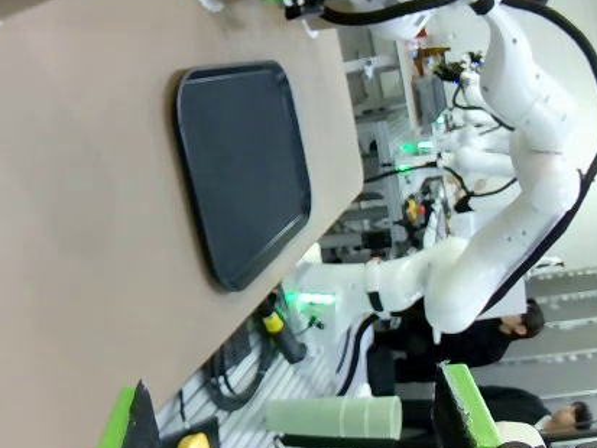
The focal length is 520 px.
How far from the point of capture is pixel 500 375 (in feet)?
13.447

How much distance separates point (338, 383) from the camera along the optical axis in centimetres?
138.2

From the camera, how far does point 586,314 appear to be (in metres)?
4.535

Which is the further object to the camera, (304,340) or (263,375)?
(304,340)

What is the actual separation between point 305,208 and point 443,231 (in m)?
2.115

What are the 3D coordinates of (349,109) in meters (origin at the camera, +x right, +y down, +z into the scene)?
(0.117, -0.262, 1.182)

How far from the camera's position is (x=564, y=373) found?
3894 millimetres

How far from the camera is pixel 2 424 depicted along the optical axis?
0.305 m

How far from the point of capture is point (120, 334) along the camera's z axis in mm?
433

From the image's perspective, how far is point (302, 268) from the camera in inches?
46.49

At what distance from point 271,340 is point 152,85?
649mm

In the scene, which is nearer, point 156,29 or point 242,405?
point 156,29

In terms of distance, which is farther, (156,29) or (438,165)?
(438,165)

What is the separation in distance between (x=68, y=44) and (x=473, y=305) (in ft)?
2.811

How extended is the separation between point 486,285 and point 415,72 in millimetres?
1772

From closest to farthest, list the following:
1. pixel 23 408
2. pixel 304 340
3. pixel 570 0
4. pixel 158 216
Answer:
pixel 23 408 < pixel 158 216 < pixel 304 340 < pixel 570 0

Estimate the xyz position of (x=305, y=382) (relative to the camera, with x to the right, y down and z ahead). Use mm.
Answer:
(19, 365, 1178)

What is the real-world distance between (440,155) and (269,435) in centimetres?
189.2

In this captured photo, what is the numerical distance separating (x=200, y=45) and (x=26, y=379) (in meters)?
0.423

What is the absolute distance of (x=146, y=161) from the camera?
1.603 feet

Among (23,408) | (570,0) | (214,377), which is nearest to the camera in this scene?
(23,408)

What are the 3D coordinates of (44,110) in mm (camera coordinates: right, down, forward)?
(-196, -87, 367)

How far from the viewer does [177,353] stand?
0.509m
